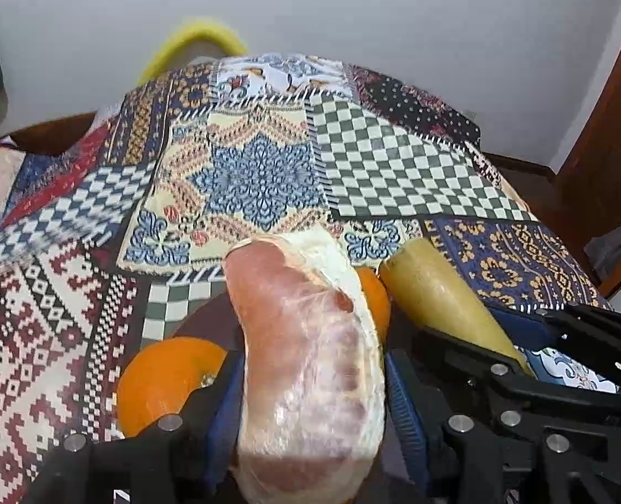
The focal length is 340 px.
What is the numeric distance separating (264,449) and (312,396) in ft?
0.07

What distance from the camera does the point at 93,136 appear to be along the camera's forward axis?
373mm

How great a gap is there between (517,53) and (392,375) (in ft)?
5.83

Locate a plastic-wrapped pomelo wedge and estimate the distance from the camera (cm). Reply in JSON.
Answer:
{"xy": [313, 402], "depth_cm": 9.6}

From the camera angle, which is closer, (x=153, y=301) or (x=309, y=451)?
(x=309, y=451)

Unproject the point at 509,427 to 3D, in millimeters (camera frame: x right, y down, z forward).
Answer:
(61, 53, 80)

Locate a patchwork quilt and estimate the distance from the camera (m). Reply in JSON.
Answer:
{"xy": [258, 183], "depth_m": 0.314}

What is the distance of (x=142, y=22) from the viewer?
88.9 cm

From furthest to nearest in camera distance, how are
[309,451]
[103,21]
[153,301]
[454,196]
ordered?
[103,21], [454,196], [153,301], [309,451]

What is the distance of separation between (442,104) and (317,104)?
26.8 centimetres

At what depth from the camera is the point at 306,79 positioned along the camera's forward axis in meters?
0.42

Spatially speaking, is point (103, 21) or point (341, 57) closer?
point (103, 21)

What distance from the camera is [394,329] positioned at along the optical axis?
0.19 metres

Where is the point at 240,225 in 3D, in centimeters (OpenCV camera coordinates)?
(-5.6, -2.2, 27.1)

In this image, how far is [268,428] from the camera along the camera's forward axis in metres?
0.09

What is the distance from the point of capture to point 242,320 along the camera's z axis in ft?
0.40

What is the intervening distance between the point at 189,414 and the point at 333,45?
4.466 ft

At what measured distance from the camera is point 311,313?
4.62 inches

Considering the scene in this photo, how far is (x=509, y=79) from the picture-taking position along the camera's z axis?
1311 mm
